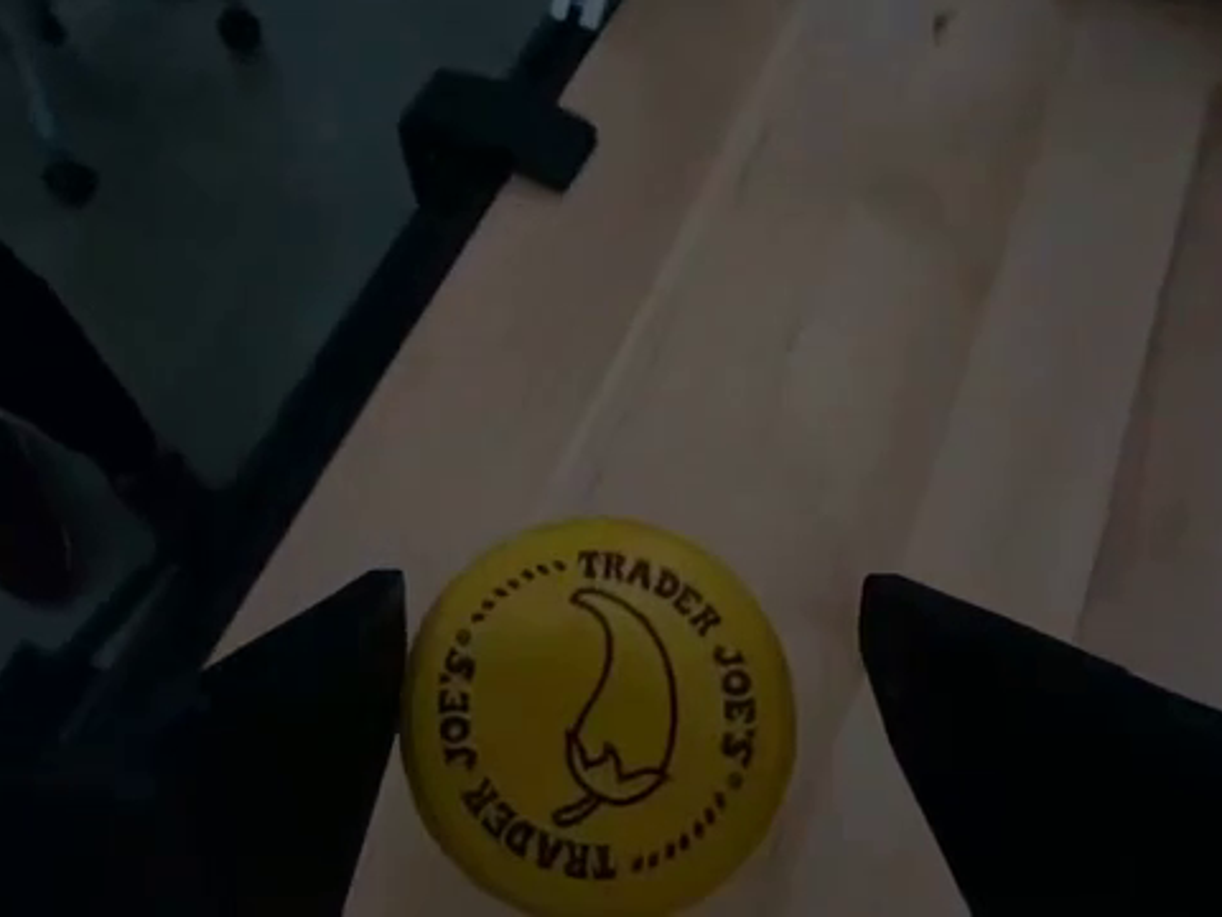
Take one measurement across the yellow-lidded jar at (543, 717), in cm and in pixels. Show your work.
Physical size: about 4.2 cm
Edges: (403, 717), (795, 717)
Size in pixels = 795 - 403 = 392 px
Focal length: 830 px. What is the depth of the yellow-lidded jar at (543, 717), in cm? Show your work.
Depth = focal length * physical size / size in pixels = 830 * 4.2 / 392 = 8.9 cm
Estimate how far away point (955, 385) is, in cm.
23.5
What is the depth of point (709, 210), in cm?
26.1
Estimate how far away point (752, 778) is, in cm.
8.7
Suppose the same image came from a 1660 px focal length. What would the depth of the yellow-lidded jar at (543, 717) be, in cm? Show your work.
Depth = focal length * physical size / size in pixels = 1660 * 4.2 / 392 = 17.8 cm
